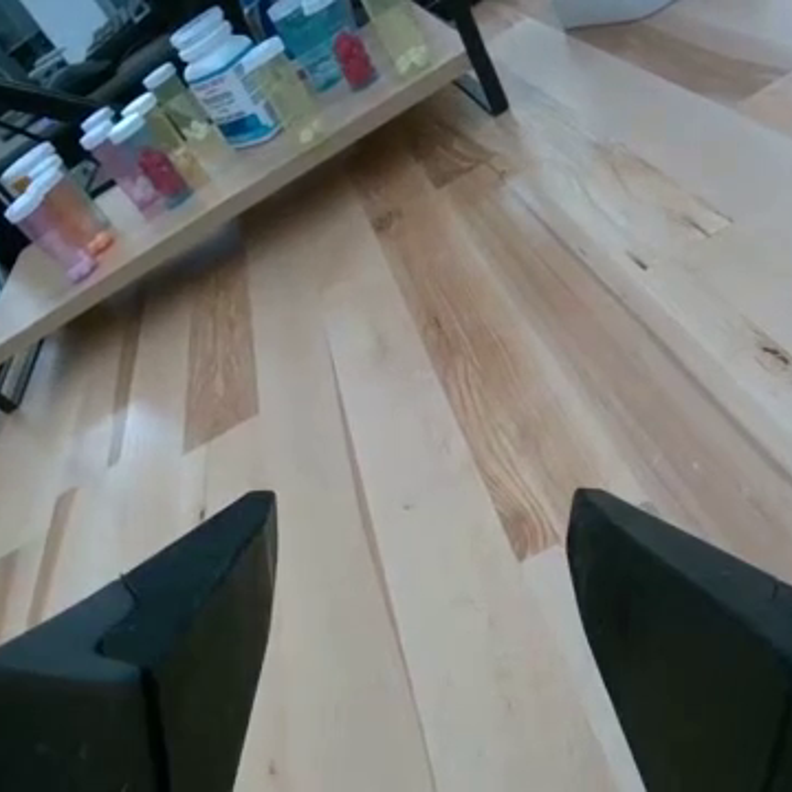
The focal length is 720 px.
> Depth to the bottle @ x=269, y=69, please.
The estimated depth of the bottle @ x=269, y=69 from the camera is 0.465 m.
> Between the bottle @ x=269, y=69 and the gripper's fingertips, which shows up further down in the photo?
In the photo, the gripper's fingertips appear further down.
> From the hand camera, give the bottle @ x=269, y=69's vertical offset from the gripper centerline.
The TCP, moving up or down in the tool frame to center on the bottle @ x=269, y=69, needs to go 0.096 m up.
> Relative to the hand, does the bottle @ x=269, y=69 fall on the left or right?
To bring the tool in line with the bottle @ x=269, y=69, nudge it left.
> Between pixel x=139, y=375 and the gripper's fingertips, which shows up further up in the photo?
In the photo, pixel x=139, y=375 appears further up.
